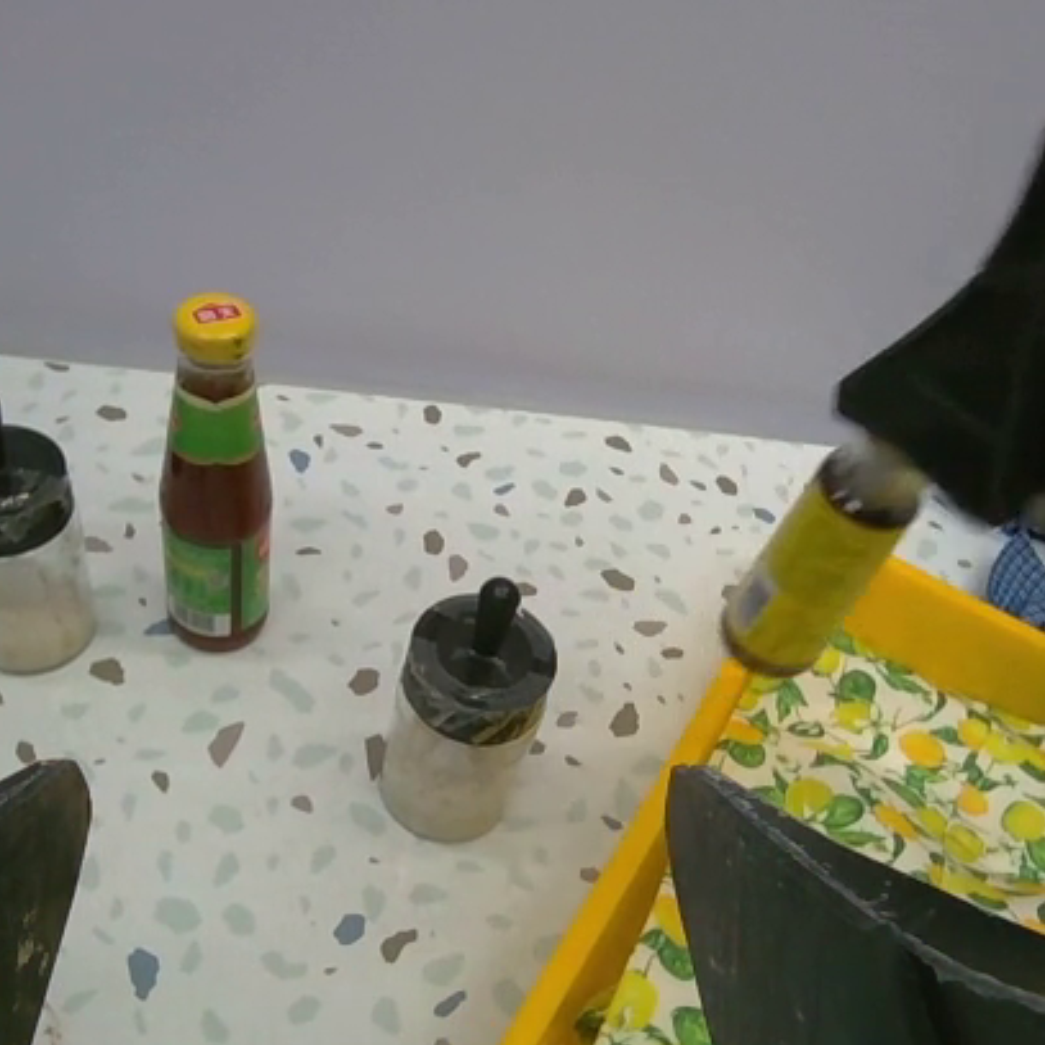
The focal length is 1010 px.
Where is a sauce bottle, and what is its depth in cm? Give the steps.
Pixel: (216, 489)
Opposite edges: (163, 472), (268, 472)
Size in the image = 268 − 163 = 105 px
Actual size ≈ 4.6 cm
Distance = focal length × actual size ÷ size in the image = 1010 × 4.6 ÷ 105 = 44.2 cm
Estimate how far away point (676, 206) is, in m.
0.62
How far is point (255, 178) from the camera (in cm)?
60.2
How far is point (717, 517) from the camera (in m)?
0.65
